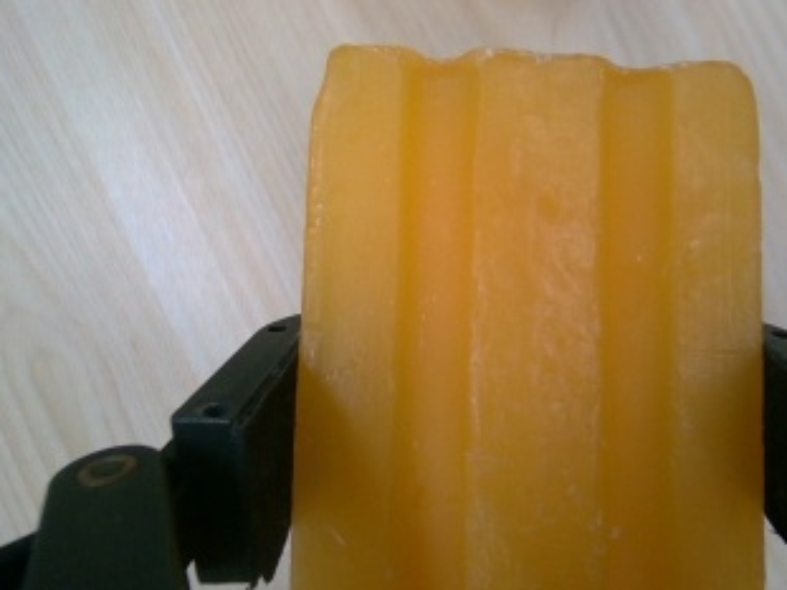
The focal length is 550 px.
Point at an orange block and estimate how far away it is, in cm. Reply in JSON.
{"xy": [530, 343], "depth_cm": 7.4}
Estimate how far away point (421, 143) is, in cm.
7.8
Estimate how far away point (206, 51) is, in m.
0.158
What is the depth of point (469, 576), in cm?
7.2
